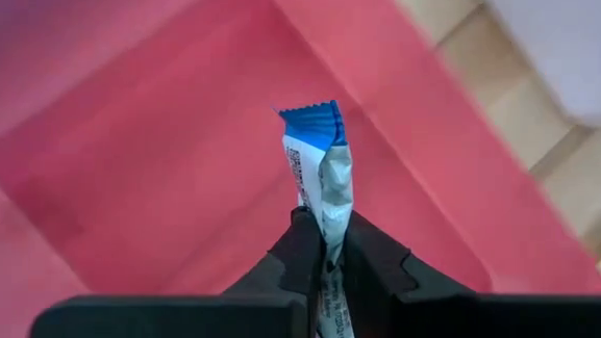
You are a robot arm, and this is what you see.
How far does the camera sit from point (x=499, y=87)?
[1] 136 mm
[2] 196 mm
2
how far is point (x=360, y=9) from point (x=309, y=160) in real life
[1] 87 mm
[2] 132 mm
2
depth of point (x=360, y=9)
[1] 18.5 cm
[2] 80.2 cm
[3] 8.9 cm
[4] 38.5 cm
1
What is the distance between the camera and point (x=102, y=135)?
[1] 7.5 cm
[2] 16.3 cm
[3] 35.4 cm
2
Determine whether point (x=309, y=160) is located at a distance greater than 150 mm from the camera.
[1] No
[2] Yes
1
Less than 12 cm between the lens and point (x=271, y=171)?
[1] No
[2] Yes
1
